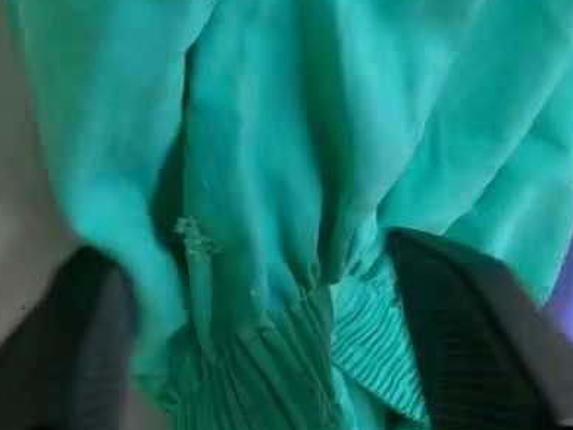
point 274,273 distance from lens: 10cm
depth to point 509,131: 12cm
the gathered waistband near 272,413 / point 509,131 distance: 7cm
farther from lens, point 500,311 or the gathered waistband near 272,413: the gathered waistband near 272,413
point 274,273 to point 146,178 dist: 3cm
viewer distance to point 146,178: 9cm
